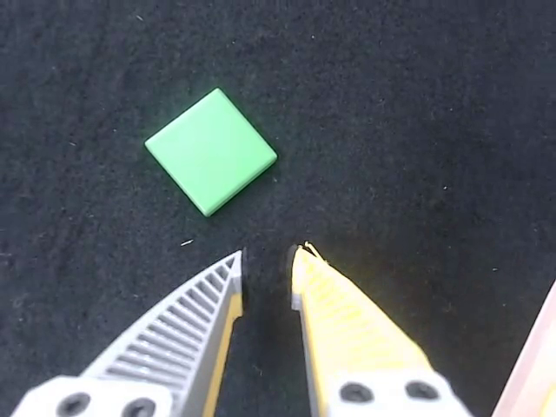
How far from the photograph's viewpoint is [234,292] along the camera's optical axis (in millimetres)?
115

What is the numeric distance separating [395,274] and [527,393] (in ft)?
0.197

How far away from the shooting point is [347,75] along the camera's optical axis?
0.515ft

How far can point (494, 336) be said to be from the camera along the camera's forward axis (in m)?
0.149

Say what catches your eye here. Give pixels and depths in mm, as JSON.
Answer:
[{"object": "black cloth", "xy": [434, 103], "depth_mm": 159}, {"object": "green square", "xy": [211, 150], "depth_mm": 140}]

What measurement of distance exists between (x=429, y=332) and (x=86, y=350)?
0.401 feet

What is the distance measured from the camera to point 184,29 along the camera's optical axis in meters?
0.153

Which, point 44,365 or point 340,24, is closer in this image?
point 44,365

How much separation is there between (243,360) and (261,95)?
0.323 feet

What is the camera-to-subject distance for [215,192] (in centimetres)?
13.8

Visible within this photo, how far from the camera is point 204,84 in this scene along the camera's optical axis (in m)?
0.151

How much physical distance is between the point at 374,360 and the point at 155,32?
0.137 m

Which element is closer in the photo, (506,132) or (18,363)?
(18,363)

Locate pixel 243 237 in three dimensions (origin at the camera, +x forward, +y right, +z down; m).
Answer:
(0.145, -0.009, 0.013)

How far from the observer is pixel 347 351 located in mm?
87

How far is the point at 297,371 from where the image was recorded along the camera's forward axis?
5.55 inches

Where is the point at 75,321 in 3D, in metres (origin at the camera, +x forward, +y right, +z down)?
(0.136, -0.066, 0.041)

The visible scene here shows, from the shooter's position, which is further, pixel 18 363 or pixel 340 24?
pixel 340 24
